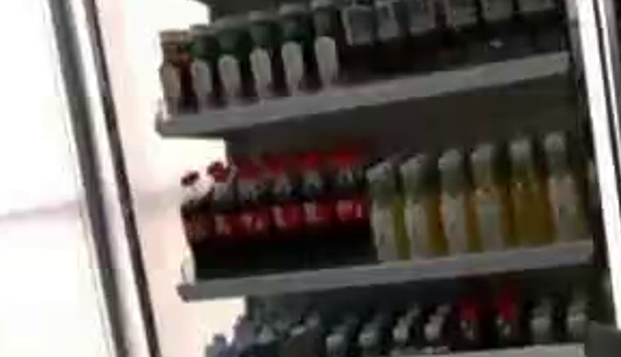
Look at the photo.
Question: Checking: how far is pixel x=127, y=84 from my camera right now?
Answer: Close to 2.37 metres.

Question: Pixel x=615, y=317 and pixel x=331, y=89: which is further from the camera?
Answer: Pixel x=331, y=89, I'd say.

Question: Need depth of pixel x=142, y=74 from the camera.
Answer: Around 2.34 metres.

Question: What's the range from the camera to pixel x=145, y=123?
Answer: That's 2.36 metres.

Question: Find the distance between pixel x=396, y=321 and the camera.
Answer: It's about 1.55 metres away.

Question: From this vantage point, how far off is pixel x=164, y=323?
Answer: Its depth is about 2.39 metres.

